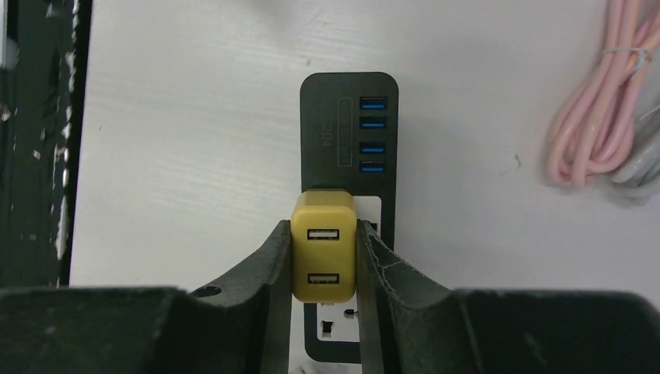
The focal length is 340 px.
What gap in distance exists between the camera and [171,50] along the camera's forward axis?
228 millimetres

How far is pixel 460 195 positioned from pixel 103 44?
0.268 m

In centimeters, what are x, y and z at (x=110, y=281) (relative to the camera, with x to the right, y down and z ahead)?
(-16.4, 7.1, 25.2)

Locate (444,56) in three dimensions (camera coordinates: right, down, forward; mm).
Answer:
(78, -88, 224)

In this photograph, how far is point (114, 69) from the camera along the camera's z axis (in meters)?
0.231

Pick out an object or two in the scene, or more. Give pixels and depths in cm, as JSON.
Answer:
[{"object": "yellow USB charger plug", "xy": [324, 258], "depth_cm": 12.8}]

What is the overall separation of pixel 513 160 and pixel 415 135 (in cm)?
7.1

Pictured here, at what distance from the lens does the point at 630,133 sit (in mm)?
210

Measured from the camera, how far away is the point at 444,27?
0.222 meters

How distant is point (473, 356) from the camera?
3.1 cm

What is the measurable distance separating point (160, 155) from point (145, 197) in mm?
33

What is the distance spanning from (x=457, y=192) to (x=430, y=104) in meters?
0.064

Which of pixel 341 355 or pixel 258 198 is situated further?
pixel 258 198

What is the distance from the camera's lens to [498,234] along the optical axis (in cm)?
24.0

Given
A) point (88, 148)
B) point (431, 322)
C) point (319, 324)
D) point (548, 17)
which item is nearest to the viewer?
point (431, 322)

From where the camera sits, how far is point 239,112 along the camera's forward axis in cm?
23.3

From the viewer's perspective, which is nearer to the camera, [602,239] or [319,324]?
[319,324]

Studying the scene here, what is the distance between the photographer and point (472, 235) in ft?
0.789
